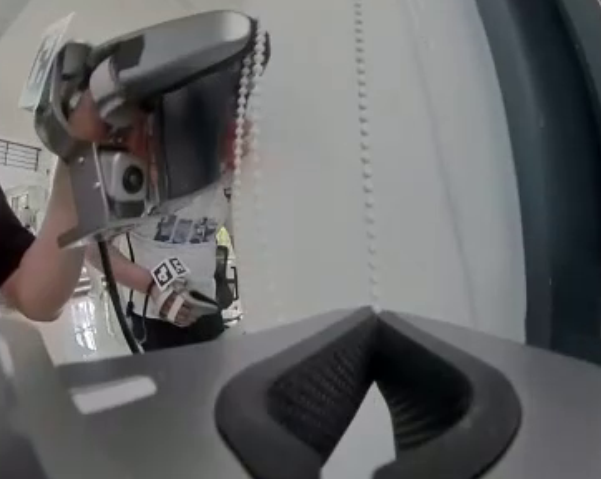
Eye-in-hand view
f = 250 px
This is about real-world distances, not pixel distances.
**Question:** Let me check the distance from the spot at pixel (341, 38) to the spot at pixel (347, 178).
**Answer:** 12.4 cm

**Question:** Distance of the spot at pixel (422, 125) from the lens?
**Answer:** 15.7 cm

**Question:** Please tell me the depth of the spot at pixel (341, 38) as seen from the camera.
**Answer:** 16.9 cm

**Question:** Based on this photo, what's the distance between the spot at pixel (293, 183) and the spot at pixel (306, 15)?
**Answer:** 15.9 cm

